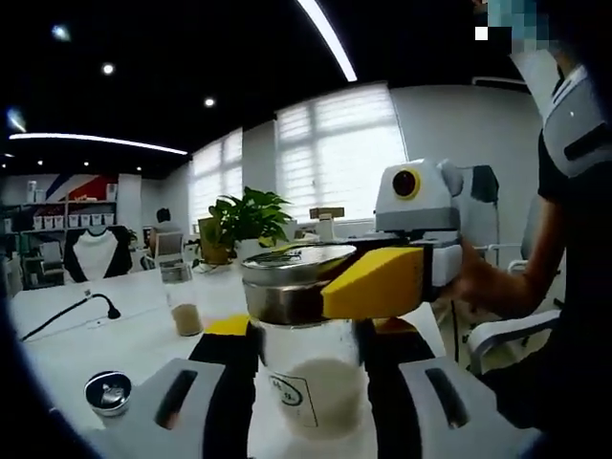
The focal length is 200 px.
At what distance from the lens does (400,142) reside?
6.581 ft

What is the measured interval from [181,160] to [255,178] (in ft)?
8.472

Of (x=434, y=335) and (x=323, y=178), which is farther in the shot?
(x=323, y=178)

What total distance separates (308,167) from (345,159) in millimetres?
498

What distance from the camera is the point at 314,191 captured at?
8.175ft

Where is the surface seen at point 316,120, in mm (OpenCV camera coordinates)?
(48, -1446, 2424)

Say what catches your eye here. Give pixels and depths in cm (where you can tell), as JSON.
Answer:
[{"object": "potted plant", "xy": [247, 219], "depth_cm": 81.2}, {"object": "white label", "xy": [292, 400], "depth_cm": 7.3}, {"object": "white table", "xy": [134, 338]}, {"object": "metal lid", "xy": [287, 278], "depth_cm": 7.2}, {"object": "glass seasoning bottle", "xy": [311, 392]}, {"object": "small round metal cap", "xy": [109, 389]}]

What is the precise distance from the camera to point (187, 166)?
368.4 cm

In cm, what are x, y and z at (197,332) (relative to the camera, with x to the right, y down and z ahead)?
(-19.8, 18.0, 27.1)

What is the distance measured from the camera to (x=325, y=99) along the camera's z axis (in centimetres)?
234.0

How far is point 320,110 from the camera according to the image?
2383 mm

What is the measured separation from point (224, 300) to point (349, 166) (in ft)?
7.082

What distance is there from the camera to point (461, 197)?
1.526 m

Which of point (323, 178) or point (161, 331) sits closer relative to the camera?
point (161, 331)

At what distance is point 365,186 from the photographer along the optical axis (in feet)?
7.312

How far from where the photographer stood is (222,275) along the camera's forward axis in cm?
71.9

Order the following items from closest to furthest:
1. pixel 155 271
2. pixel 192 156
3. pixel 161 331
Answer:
pixel 161 331 → pixel 155 271 → pixel 192 156

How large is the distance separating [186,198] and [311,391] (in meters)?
4.561
